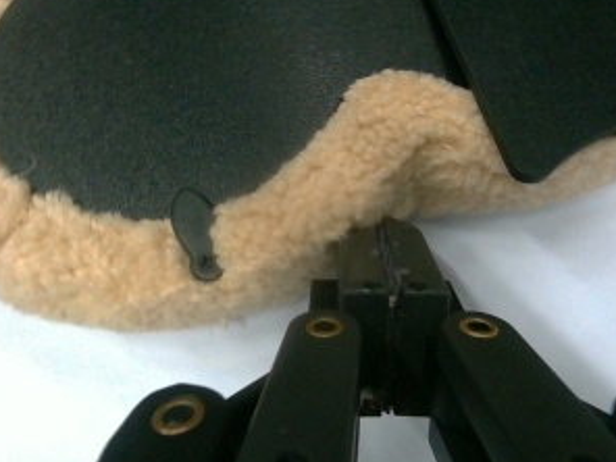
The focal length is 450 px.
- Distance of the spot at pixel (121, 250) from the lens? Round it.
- About 11 cm.
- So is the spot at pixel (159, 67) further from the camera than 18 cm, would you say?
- nope
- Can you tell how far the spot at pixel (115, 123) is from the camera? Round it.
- Approximately 12 cm.
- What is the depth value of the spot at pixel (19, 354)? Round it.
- The camera is 15 cm from the spot at pixel (19, 354).
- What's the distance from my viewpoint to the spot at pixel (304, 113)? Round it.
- Maybe 12 cm.
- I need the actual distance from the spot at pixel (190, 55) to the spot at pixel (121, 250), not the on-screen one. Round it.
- About 6 cm apart.
